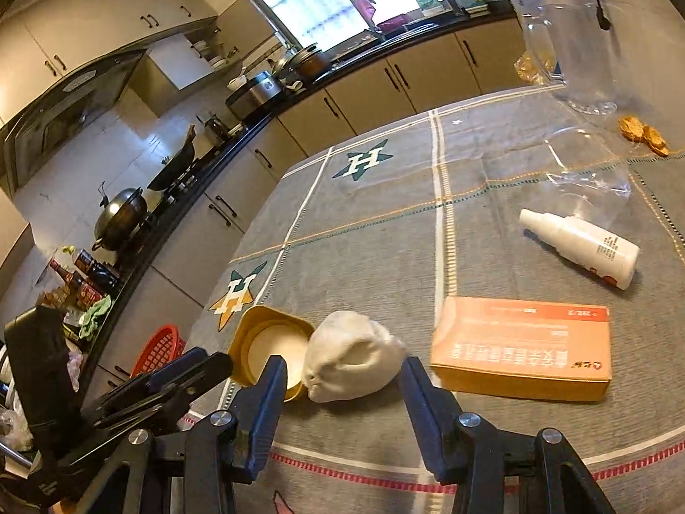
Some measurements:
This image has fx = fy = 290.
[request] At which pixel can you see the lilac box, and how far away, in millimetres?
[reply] I can't spot any lilac box.
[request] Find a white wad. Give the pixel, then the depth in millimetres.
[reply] [351, 362], 154 mm
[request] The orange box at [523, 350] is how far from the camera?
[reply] 125 mm
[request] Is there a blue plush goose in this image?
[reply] No
